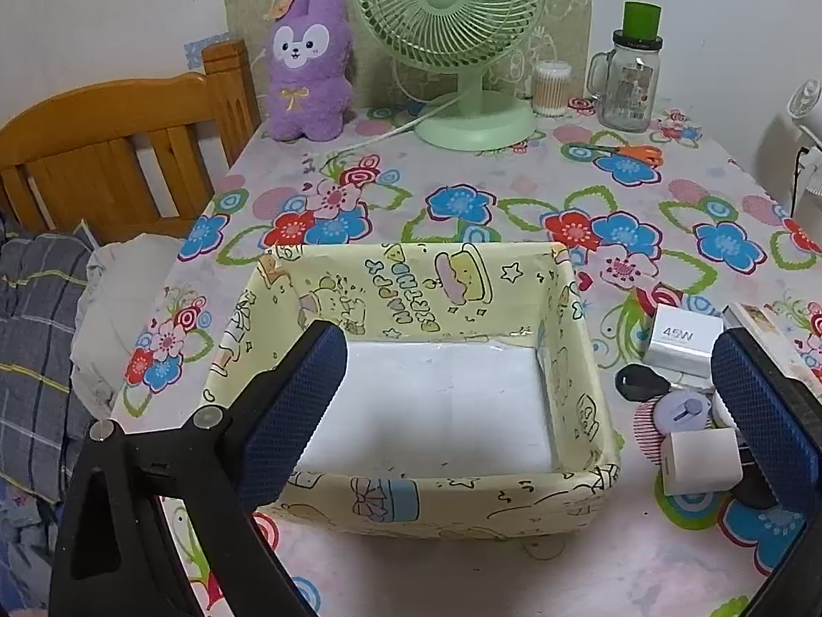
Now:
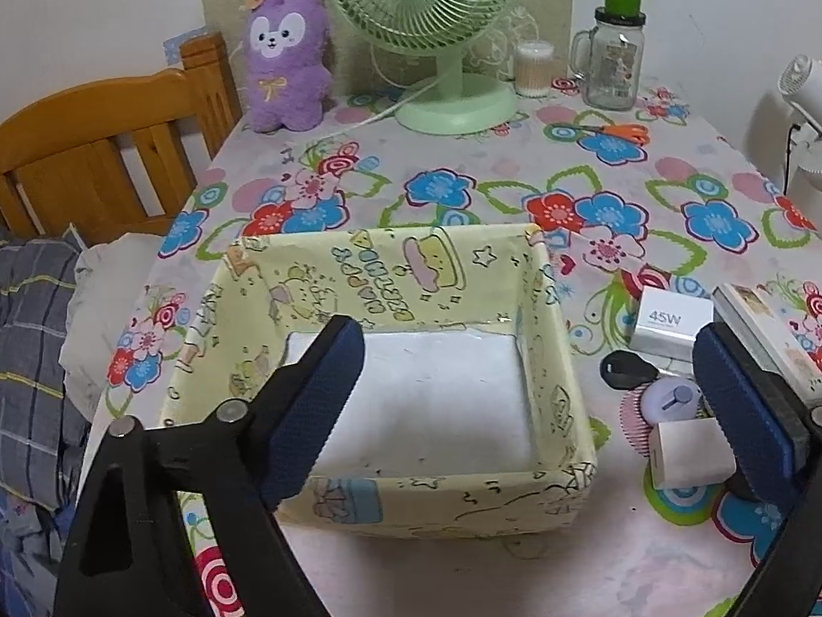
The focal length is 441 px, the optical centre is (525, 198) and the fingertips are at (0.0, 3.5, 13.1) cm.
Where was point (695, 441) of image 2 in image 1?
[705, 450]
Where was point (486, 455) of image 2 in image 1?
[507, 460]
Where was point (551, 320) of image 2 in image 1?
[578, 334]
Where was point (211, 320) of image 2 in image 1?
[245, 326]
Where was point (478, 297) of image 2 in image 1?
[503, 310]
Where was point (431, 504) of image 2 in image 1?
[464, 503]
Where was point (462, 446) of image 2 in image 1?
[483, 452]
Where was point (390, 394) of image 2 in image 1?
[413, 402]
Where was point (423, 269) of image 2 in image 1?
[452, 283]
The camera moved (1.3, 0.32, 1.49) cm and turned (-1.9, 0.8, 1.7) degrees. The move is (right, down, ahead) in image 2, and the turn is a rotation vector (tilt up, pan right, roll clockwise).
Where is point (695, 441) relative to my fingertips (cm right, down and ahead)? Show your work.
Same point in image 1: (705, 450)
Lens distortion: too large to triangulate
Estimated depth ≈ 21.5 cm
Right of the camera ≈ 9.9 cm
Down from the camera ≈ 14.2 cm
From the fingertips = (right, down, depth) − fingertips = (9.9, 14.2, 21.5) − (0.0, 3.5, 13.1) = (9.9, 10.7, 8.4) cm
Would closing now pinch that exact spot? no
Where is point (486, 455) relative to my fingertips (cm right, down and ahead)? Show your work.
Same point in image 1: (507, 460)
Lens distortion: too large to triangulate
Estimated depth ≈ 22.5 cm
Right of the camera ≈ -2.3 cm
Down from the camera ≈ 15.0 cm
From the fingertips = (right, down, depth) − fingertips = (-2.3, 15.0, 22.5) − (0.0, 3.5, 13.1) = (-2.3, 11.5, 9.4) cm
Would closing now pinch that exact spot? no
